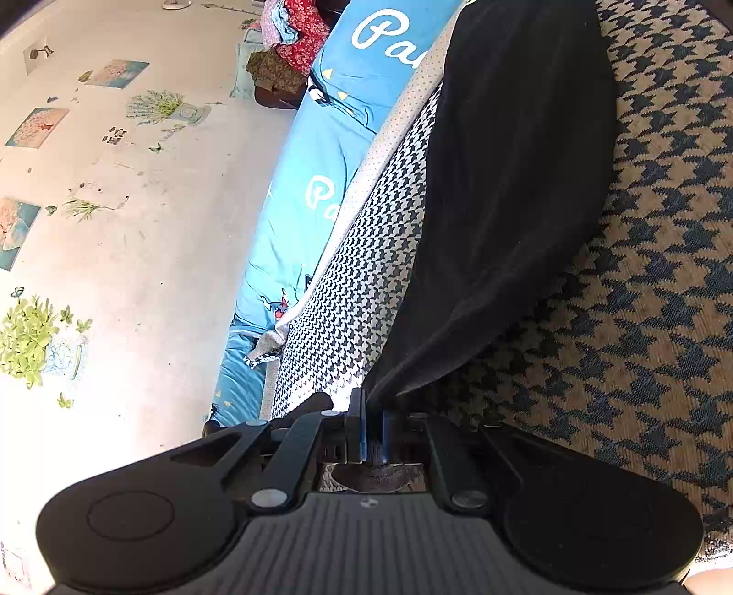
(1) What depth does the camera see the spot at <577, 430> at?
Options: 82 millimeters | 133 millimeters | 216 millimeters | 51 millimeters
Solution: 133 millimeters
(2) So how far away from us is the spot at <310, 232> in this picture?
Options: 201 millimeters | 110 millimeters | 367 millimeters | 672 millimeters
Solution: 672 millimeters
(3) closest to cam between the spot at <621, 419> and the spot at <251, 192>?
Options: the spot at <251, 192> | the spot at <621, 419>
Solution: the spot at <621, 419>
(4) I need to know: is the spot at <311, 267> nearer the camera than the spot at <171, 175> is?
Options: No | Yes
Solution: Yes
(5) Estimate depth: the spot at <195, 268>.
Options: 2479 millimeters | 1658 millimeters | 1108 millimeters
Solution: 1108 millimeters
